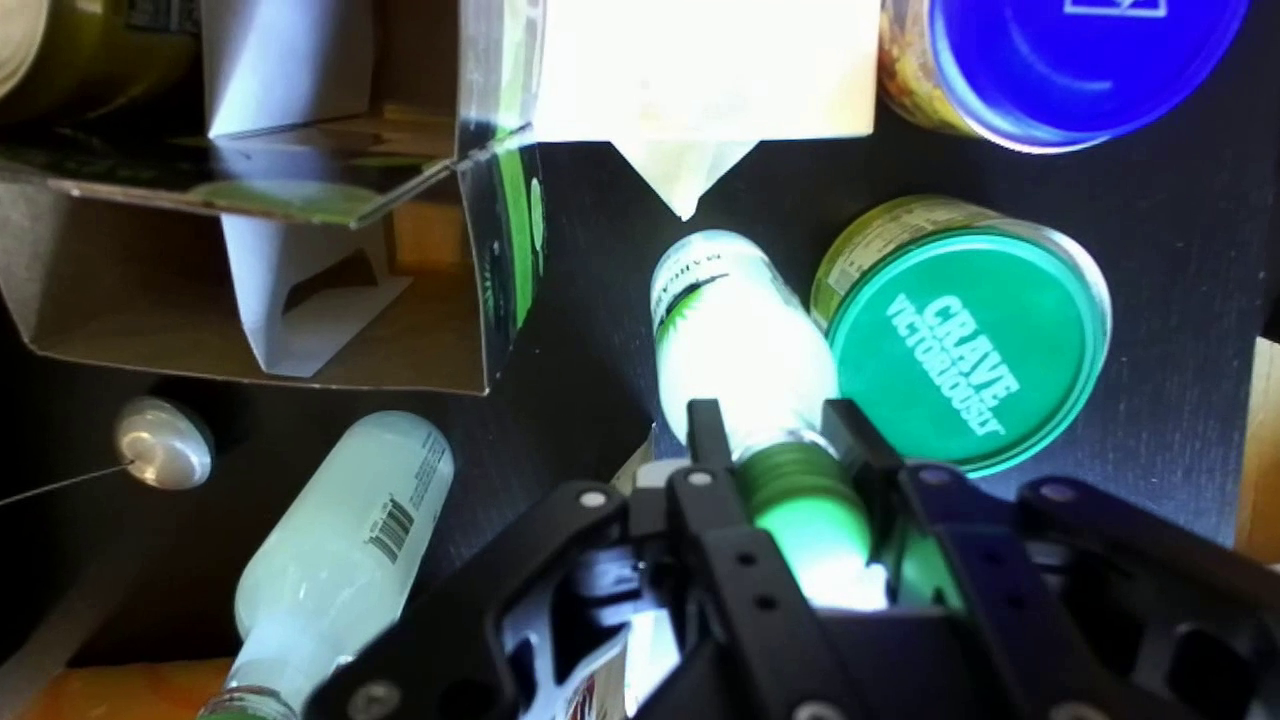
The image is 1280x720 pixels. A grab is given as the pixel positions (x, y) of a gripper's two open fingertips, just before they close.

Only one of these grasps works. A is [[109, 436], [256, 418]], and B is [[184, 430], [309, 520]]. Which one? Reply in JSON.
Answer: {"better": "A", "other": "finger_hits_object"}

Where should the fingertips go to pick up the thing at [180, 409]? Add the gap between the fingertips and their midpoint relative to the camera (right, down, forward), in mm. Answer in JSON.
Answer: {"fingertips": [[119, 374], [245, 477]], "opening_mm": 62, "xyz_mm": [-189, 26, 301]}

